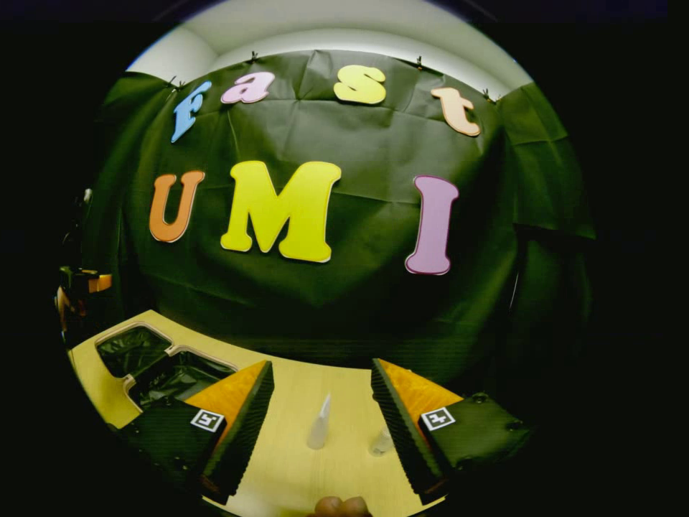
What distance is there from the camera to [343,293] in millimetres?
716

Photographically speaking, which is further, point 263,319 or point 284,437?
point 263,319

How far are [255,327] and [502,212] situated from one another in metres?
1.05

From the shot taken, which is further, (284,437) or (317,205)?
(317,205)

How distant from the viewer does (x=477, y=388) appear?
83.1 centimetres

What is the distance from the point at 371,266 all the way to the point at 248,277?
1.303 ft

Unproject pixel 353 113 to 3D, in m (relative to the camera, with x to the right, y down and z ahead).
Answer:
(0.048, -0.571, 0.676)

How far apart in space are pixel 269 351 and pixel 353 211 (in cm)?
62.6

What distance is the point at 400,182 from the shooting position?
2.226 ft

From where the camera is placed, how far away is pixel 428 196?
0.68m

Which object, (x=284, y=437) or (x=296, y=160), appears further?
(x=296, y=160)

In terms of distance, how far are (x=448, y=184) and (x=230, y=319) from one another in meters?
0.93

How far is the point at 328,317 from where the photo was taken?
73.8cm

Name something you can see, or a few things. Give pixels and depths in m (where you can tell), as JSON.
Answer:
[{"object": "yellow table", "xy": [294, 467]}, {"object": "slim white tube", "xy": [319, 424], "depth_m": 0.314}, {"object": "suitcase", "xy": [161, 366]}, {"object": "small clear bottle", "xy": [380, 441]}]

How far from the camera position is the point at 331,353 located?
766mm

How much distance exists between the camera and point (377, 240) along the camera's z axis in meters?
0.69

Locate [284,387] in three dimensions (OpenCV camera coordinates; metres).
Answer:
(-0.163, 0.415, 0.563)

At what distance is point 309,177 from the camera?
69.0 centimetres
